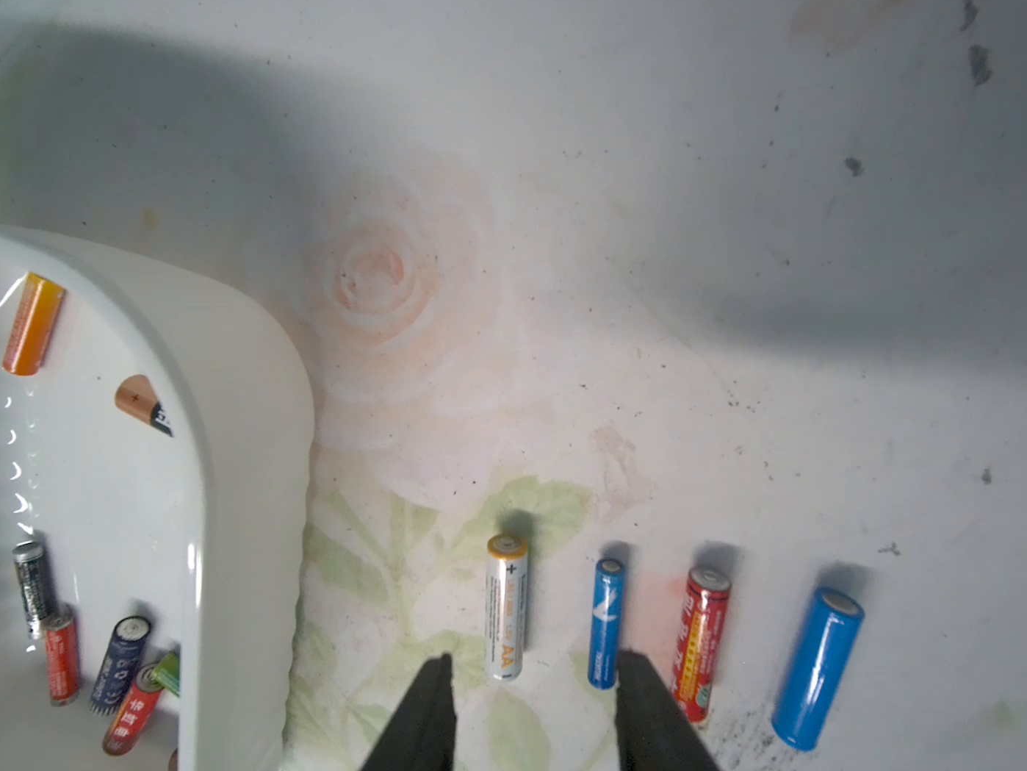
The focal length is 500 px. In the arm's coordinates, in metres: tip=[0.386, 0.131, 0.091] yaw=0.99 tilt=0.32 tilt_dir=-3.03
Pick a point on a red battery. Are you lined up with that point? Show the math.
Red battery: pixel (709, 584)
Where the gripper would land: (570, 495)
Gap right in the picture: about 0.046 m
Gap up in the picture: about -0.021 m
Picture right, in the arm's axes = (cos(yaw), sin(yaw)) = (cos(0.99), sin(0.99)) = (0.549, 0.836)
Picture up, in the arm's axes = (-sin(yaw), cos(yaw)) = (-0.836, 0.549)
Move = gap right * picture right + gap up * picture up = 0.046 * (0.549, 0.836) + (-0.021) * (-0.836, 0.549) = (0.043, 0.027) m
New position = tip + move = (0.386, 0.131) + (0.043, 0.027) = (0.429, 0.158) m
Length of the move = sqrt(0.043^2 + 0.027^2) = 0.051 m
Lined up (within 0.02 m)? 0.051 >= 0.02, so no
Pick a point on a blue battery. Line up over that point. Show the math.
Blue battery: pixel (836, 614)
Where the gripper would land: (570, 495)
Gap right in the picture: about 0.082 m
Gap up in the picture: about -0.024 m
Picture right, in the arm's axes = (cos(yaw), sin(yaw)) = (cos(0.99), sin(0.99)) = (0.549, 0.836)
Picture up, in the arm's axes = (-sin(yaw), cos(yaw)) = (-0.836, 0.549)
Move = gap right * picture right + gap up * picture up = 0.082 * (0.549, 0.836) + (-0.024) * (-0.836, 0.549) = (0.065, 0.055) m
New position = tip + move = (0.386, 0.131) + (0.065, 0.055) = (0.451, 0.186) m
Length of the move = sqrt(0.065^2 + 0.055^2) = 0.085 m
Lined up to begin with (within 0.02 m)? 0.085 >= 0.02, so no
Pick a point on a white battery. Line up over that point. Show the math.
White battery: pixel (508, 563)
Where the gripper would land: (570, 495)
Gap right in the picture: about -0.019 m
Gap up in the picture: about -0.020 m
Picture right, in the arm's axes = (cos(yaw), sin(yaw)) = (cos(0.99), sin(0.99)) = (0.549, 0.836)
Picture up, in the arm's axes = (-sin(yaw), cos(yaw)) = (-0.836, 0.549)
Move = gap right * picture right + gap up * picture up = -0.019 * (0.549, 0.836) + (-0.020) * (-0.836, 0.549) = (0.006, -0.027) m
New position = tip + move = (0.386, 0.131) + (0.006, -0.027) = (0.392, 0.104) m
Length of the move = sqrt(0.006^2 + (-0.027)^2) = 0.028 m
Lined up to begin with (within 0.02 m)? 0.028 >= 0.02, so no
